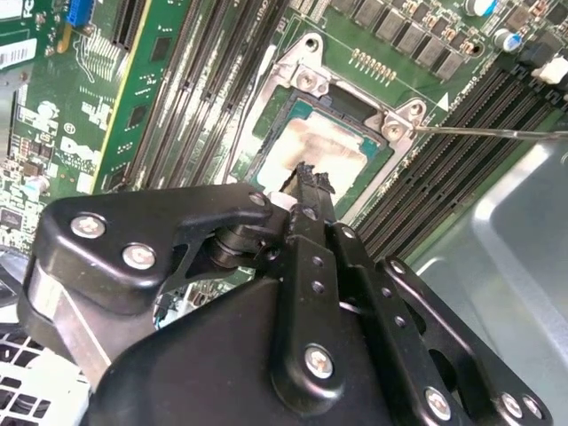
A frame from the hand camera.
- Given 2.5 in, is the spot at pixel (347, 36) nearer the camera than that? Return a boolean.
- False
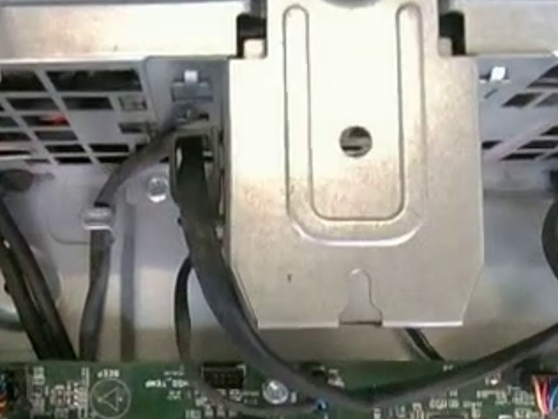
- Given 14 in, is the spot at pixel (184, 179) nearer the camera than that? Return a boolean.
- True
